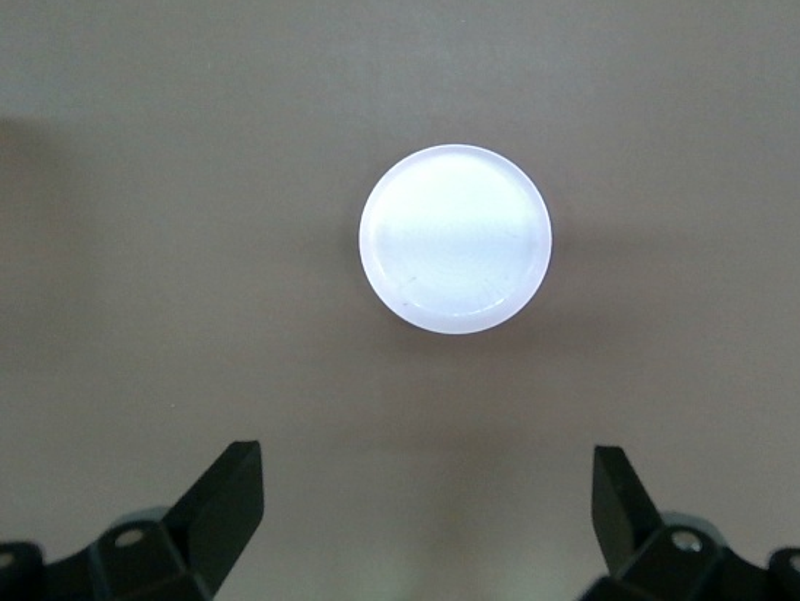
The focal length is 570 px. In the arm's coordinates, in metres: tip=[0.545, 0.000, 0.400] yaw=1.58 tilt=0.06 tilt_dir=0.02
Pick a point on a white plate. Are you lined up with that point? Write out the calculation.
White plate: at (455, 225)
Where the gripper would land: (454, 246)
Gap right in the image ≈ 0.001 m
Gap up in the image ≈ 0.020 m
Image right, in the arm's axes = (cos(yaw), sin(yaw)) = (cos(1.58), sin(1.58)) = (-0.009, 1.000)
Image up, in the arm's axes = (-sin(yaw), cos(yaw)) = (-1.000, -0.009)
Move = gap right * image right + gap up * image up = 0.001 * (-0.009, 1.000) + 0.020 * (-1.000, -0.009) = (-0.020, 0.001) m
Target = tip + move = (0.545, 0.000) + (-0.020, 0.001) = (0.525, 0.001) m
Distance to move = sqrt((-0.020)^2 + 0.001^2) = 0.02002 m
Lined up (within 0.02 m)? 0.02002 >= 0.02, so no
